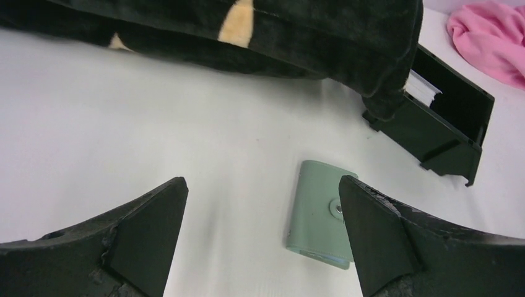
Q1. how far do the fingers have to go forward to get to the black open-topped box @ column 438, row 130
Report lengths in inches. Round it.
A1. About 6 in, forward only.

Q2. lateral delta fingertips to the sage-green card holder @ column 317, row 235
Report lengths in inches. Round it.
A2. Best guess: 2 in right.

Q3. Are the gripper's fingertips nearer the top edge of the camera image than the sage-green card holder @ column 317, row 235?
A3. Yes.

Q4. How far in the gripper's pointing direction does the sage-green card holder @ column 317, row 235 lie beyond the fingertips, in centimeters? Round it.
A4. It's 3 cm.

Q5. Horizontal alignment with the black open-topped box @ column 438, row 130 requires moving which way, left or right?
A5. Should be right.

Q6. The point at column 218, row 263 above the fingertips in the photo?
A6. No.

